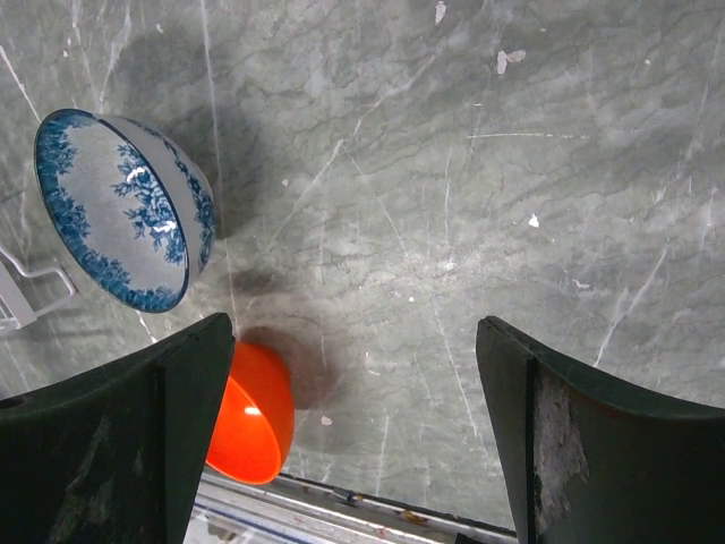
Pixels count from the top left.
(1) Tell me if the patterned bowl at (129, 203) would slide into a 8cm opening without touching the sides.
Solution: No
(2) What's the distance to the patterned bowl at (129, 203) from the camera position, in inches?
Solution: Approximately 11.6in
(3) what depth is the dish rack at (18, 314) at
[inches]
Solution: Approximately 15.0in
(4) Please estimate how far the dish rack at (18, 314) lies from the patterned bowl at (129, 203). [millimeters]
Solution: Approximately 188mm
